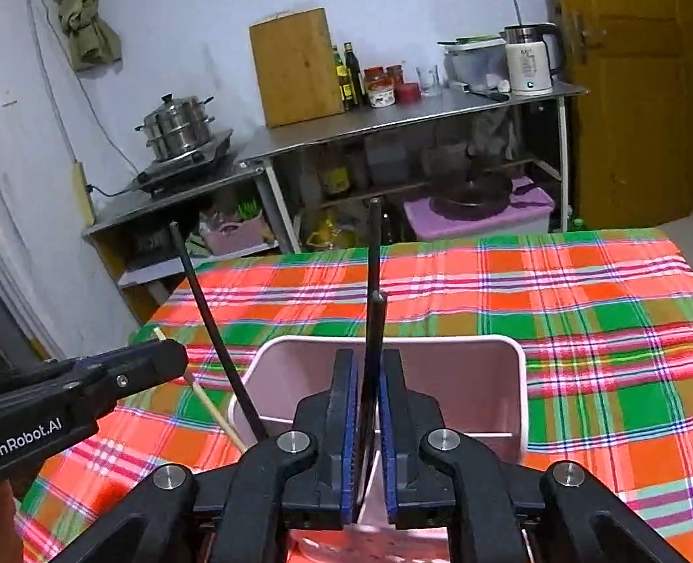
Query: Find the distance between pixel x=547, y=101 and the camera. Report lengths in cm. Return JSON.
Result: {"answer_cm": 125.2}
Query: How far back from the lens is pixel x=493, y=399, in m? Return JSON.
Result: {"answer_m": 0.209}
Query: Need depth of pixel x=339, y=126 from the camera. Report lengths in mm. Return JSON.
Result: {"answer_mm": 1248}
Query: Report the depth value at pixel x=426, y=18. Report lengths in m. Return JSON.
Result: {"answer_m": 1.328}
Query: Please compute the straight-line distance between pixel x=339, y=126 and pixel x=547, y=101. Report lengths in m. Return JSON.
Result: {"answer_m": 0.788}
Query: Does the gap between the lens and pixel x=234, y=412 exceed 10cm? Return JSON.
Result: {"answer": true}
